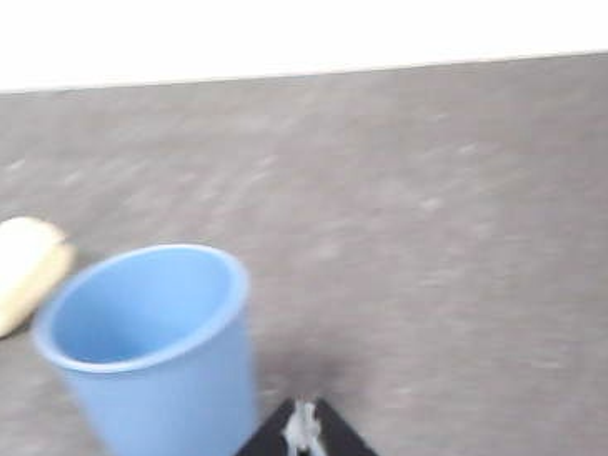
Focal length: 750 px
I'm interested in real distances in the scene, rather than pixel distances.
The distance of point (x=229, y=453) from point (x=209, y=303) is about 6.7 centimetres.
Measured in 3D, the distance from point (x=265, y=177) to point (x=452, y=89) is 20.6 centimetres.
The z-distance from the camera to point (x=229, y=453) is 31.2 centimetres.
The z-distance from the camera to point (x=177, y=350) is 27.3 centimetres.
In this photo, of point (x=452, y=89) and point (x=194, y=302), the one closer to the camera is point (x=194, y=302).
